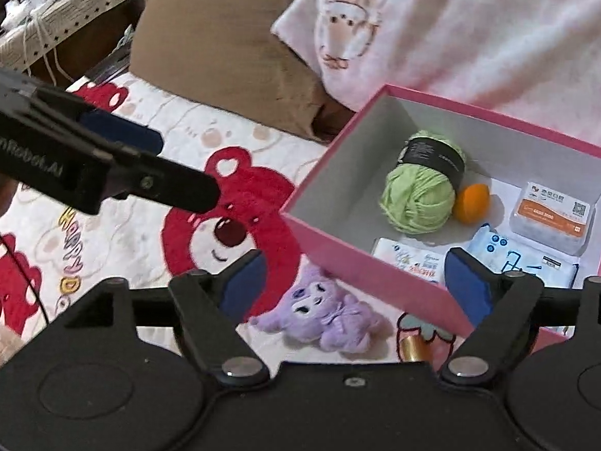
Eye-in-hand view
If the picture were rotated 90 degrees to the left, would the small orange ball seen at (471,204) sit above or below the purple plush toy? above
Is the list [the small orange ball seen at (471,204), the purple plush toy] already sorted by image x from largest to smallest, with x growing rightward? yes
